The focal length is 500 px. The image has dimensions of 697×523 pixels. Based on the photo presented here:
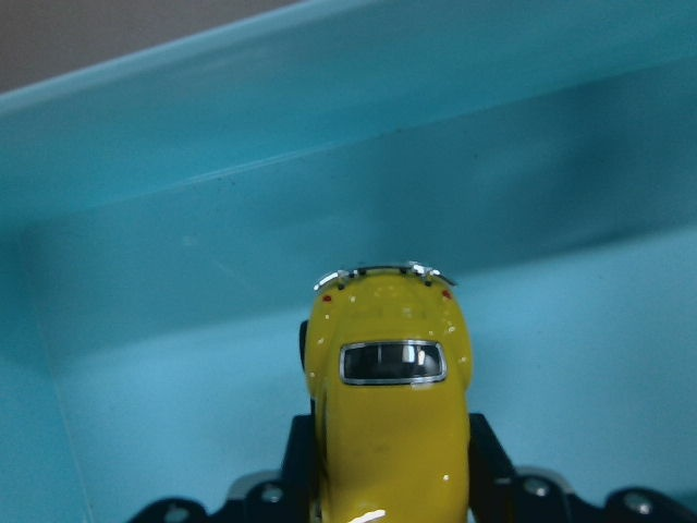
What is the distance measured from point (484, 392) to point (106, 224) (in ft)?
0.56

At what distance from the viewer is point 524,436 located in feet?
0.64

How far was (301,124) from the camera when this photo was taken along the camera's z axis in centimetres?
16.2

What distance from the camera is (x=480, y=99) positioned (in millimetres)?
175

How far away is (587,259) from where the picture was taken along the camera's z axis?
0.18 meters

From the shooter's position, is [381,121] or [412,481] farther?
[381,121]

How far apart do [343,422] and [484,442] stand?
0.04 m

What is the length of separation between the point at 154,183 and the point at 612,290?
0.590 ft

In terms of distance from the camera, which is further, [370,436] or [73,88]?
[370,436]

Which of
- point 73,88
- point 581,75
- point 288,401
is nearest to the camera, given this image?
point 73,88

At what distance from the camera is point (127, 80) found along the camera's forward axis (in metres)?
0.10

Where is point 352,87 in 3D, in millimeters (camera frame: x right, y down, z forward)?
(-1, -46, 137)

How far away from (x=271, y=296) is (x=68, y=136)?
0.10m

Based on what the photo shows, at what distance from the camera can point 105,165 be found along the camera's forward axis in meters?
0.16

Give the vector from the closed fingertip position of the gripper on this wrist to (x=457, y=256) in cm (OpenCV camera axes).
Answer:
(2.8, -6.1, 3.2)

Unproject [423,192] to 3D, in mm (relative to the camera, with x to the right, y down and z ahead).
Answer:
(26, -25, 192)

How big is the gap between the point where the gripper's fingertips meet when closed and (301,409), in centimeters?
5.6

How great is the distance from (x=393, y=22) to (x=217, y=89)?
4.4 cm

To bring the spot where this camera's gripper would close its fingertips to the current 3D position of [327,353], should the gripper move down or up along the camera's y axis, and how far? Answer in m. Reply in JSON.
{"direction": "up", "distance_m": 0.033}

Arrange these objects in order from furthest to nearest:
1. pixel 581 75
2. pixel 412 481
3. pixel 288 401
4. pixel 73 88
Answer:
pixel 288 401
pixel 581 75
pixel 412 481
pixel 73 88

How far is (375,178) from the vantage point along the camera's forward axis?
0.19m

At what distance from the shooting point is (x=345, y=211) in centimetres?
19.6

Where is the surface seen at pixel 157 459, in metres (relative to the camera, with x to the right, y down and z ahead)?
(-0.085, 0.087, 0.217)

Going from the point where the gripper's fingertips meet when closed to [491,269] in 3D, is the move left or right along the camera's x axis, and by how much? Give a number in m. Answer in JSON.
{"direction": "right", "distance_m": 0.041}

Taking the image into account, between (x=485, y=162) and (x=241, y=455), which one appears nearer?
(x=485, y=162)

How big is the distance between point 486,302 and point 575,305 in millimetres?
32

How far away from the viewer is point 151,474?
218 millimetres
